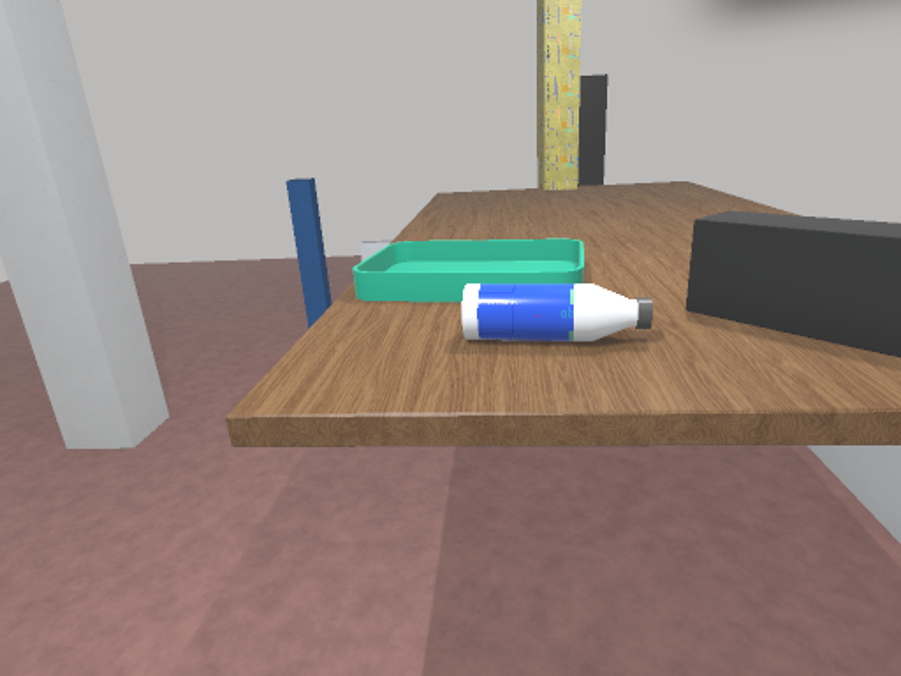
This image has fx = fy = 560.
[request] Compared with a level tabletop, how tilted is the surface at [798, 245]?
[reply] 90°
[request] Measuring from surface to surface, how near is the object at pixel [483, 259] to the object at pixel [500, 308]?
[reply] 9 cm
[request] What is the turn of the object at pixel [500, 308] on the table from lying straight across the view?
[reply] 11°
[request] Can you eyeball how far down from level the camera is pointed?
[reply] 21°
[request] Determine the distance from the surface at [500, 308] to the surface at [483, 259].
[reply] 36 cm
